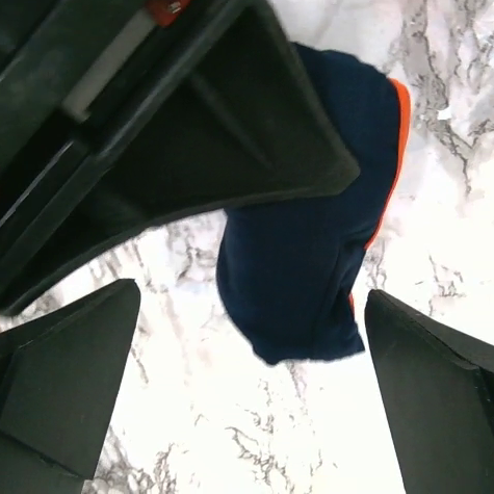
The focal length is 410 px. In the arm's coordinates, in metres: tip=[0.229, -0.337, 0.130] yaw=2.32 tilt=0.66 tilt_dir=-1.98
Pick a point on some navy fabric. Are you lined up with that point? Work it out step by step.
Navy fabric: pixel (292, 255)
Where the gripper would land if lowered straight down: (242, 300)
Error right in the image ~ 0.018 m
Error up in the image ~ 0.018 m
Image right, in the arm's axes = (cos(yaw), sin(yaw)) = (cos(2.32), sin(2.32)) = (-0.681, 0.732)
Image up, in the arm's axes = (-sin(yaw), cos(yaw)) = (-0.732, -0.681)
Move = error right * image right + error up * image up = 0.018 * (-0.681, 0.732) + 0.018 * (-0.732, -0.681) = (-0.025, 0.001) m
Target = tip + move = (0.229, -0.337) + (-0.025, 0.001) = (0.204, -0.336) m
Length of the move = sqrt((-0.025)**2 + 0.001**2) = 0.025 m
Lined up (within 0.02 m)? 0.025 >= 0.02, so no
